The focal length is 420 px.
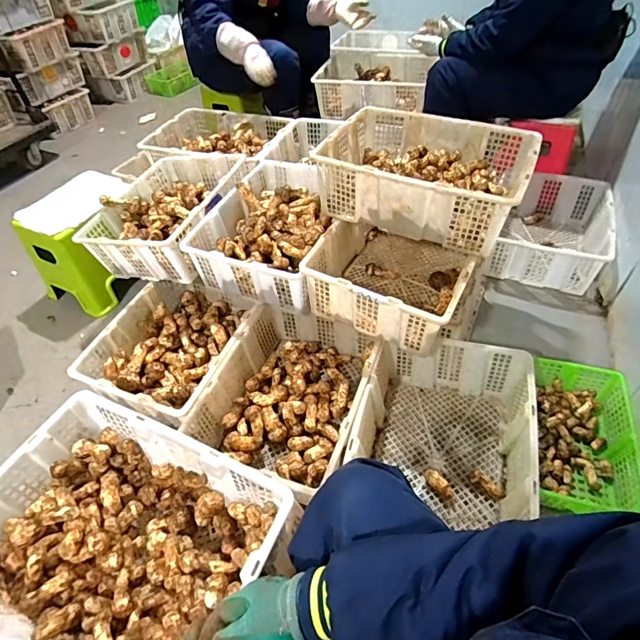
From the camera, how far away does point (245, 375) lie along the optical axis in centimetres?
111.6

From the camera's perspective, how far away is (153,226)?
1.238 metres

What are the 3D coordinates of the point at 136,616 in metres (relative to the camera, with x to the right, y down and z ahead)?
(-0.280, 0.451, 0.641)

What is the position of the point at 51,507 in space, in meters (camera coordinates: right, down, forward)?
(-0.448, 0.313, 0.703)

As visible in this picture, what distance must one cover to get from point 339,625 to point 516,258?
1134mm

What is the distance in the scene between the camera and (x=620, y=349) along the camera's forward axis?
1034mm

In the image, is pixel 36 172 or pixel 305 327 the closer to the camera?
pixel 305 327

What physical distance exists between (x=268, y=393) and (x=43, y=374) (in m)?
0.675

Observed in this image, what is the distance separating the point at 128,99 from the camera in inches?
96.38

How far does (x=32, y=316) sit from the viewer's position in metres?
1.377

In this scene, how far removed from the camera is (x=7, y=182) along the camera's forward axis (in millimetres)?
1943

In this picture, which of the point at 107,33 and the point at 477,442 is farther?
the point at 107,33

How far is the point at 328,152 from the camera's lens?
103.9 cm

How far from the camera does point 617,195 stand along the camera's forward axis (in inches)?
50.96

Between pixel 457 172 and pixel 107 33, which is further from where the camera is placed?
pixel 107 33

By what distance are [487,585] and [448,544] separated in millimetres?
53

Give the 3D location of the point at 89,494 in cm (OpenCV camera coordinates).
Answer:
(-41.6, 31.4, 76.0)

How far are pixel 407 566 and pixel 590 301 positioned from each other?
1.133 metres

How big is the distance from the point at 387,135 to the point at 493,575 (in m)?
1.123

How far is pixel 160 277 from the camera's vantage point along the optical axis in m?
1.204

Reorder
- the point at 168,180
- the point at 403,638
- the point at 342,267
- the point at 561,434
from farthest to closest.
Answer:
the point at 168,180, the point at 342,267, the point at 561,434, the point at 403,638

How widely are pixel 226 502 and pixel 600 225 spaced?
52.30 inches

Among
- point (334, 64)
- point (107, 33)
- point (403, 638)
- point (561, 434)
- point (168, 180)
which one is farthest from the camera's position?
point (107, 33)
